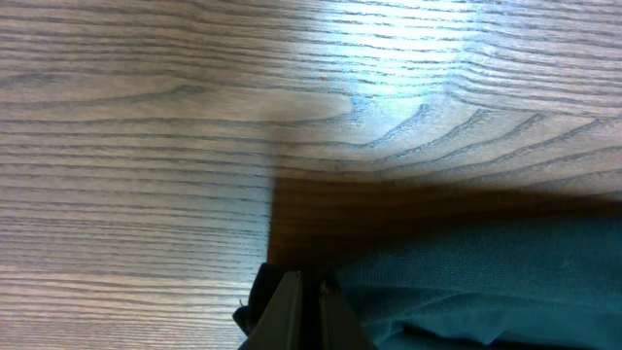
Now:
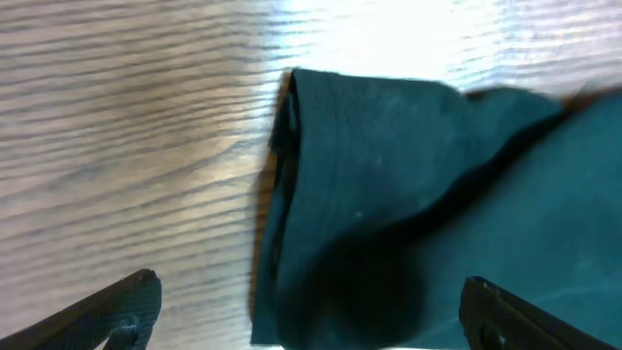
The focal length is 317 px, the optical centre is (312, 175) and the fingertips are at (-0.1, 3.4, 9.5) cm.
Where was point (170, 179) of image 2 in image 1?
[114, 104]
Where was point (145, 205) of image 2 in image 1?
[88, 123]
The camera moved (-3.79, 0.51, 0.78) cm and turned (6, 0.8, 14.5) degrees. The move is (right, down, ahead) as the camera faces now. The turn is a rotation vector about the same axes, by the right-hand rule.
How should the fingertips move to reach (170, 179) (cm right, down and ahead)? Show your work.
In image 1: (114, 104)
Lens distortion: small
Corrected for the turn = (114, 104) rotated by (-6, -0.8, -14.5) degrees = (102, 189)
Shift in x = 102 - 170 = -68 px
Pixels from centre = 102 - 312 = -210 px
Depth = (focal length * move right - pixels from centre * move ahead) / shift = (317 * (-3.79) - (-210) * 0.78) / (-68) = (-1201.43 - (-163.8)) / (-68) = -1037.63 / (-68) = 15.3 cm
Right of the camera = (x - centre x) * depth / focal length = (170 - 312) * 15.3 / 317 = -6.9 cm
Down from the camera = (y - centre y) * depth / focal length = (179 - 175) * 15.3 / 317 = 0.2 cm
Offset = (right, down, depth) - fingertips = (-6.9, 0.2, 15.3) - (-0.1, 3.4, 9.5) = (-6.8, -3.2, 5.8) cm
Is that point where the fingertips would close? no
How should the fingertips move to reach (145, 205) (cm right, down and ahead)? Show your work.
In image 1: (88, 123)
Lens distortion: small
Corrected for the turn = (88, 123) rotated by (-6, -0.8, -14.5) degrees = (80, 214)
Shift in x = 80 - 145 = -65 px
Pixels from centre = 80 - 312 = -232 px
Depth = (focal length * move right - pixels from centre * move ahead) / shift = (317 * (-3.79) - (-232) * 0.78) / (-65) = (-1201.43 - (-180.96)) / (-65) = -1020.47 / (-65) = 15.7 cm
Right of the camera = (x - centre x) * depth / focal length = (145 - 312) * 15.7 / 317 = -8.3 cm
Down from the camera = (y - centre y) * depth / focal length = (205 - 175) * 15.7 / 317 = 1.5 cm
Offset = (right, down, depth) - fingertips = (-8.3, 1.5, 15.7) - (-0.1, 3.4, 9.5) = (-8.2, -1.9, 6.2) cm
Is that point where the fingertips would close? no
